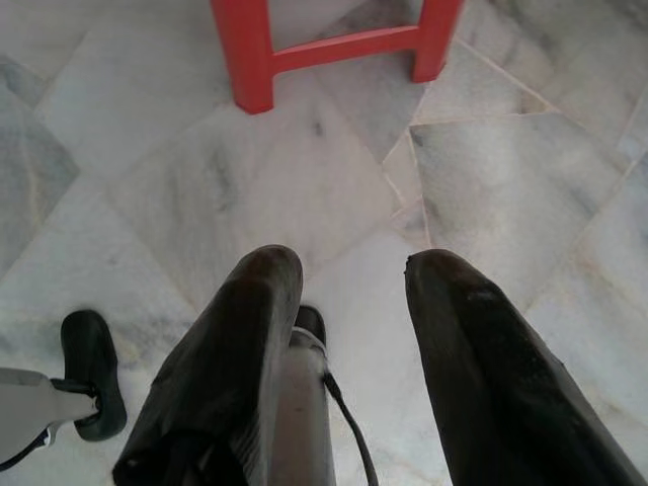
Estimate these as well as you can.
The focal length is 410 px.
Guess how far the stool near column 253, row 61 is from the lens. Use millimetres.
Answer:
Around 527 millimetres.
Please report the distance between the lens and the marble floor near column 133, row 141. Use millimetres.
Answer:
Close to 663 millimetres.
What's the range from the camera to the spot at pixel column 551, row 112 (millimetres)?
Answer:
It's about 669 millimetres away.
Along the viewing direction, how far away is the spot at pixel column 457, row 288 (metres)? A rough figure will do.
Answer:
Looks like 0.07 metres.
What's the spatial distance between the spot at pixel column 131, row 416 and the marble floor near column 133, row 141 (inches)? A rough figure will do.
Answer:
Roughly 17 inches.
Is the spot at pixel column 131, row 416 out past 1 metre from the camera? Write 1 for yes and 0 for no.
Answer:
0
